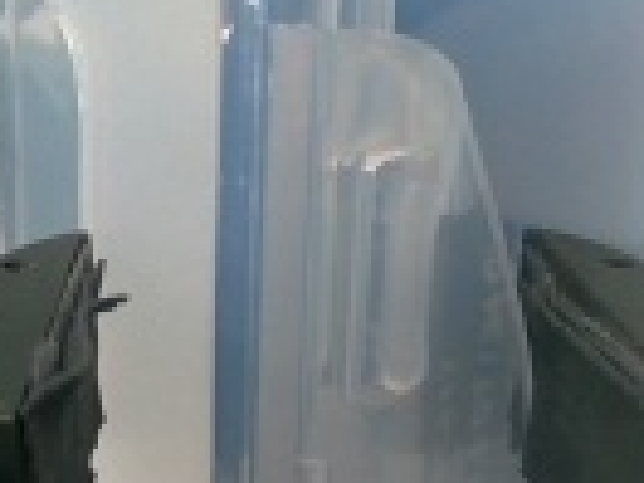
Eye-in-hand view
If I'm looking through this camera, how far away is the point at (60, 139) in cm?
11.6 centimetres.

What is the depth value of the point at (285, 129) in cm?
8.0 centimetres.

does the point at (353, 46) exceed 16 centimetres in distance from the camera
No.

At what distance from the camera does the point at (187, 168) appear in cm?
8.8 centimetres.

